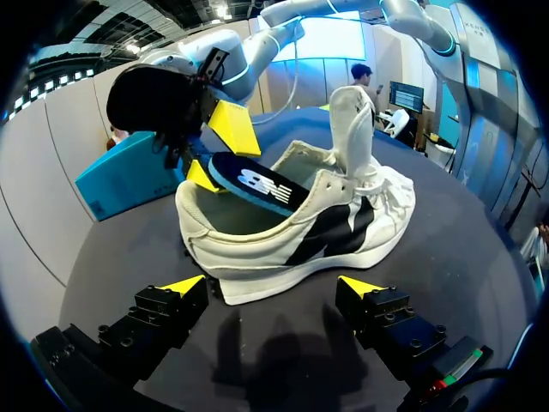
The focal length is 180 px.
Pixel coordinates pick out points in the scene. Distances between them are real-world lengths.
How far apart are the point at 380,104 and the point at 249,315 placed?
113.42 inches

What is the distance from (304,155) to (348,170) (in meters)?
0.053

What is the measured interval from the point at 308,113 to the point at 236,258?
850 mm

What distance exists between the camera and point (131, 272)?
0.205 meters

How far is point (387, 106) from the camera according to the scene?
1955 mm

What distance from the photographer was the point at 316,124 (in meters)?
0.614

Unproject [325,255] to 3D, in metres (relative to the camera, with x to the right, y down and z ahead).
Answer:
(0.048, 0.041, 0.159)

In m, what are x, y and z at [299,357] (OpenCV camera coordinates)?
(0.024, 0.130, 0.120)

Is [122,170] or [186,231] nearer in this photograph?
[186,231]

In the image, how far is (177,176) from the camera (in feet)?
1.133

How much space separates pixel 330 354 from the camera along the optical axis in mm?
117

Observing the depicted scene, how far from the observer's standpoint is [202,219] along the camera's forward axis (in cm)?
12.4

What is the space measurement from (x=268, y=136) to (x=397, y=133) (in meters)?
0.820

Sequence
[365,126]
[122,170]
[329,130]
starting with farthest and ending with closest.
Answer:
[329,130] → [122,170] → [365,126]

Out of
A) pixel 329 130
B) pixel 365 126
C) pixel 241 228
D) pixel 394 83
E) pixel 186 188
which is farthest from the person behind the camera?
pixel 394 83

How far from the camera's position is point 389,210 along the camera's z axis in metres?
0.164

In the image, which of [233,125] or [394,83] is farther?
[394,83]

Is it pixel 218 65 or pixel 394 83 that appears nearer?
pixel 218 65

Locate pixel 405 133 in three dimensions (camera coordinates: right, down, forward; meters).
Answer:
(1.766, -1.026, 1.786)

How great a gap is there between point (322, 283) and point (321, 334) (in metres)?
0.056

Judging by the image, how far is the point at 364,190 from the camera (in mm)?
144

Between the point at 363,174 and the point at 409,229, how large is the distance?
149mm

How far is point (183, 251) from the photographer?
23.1 cm
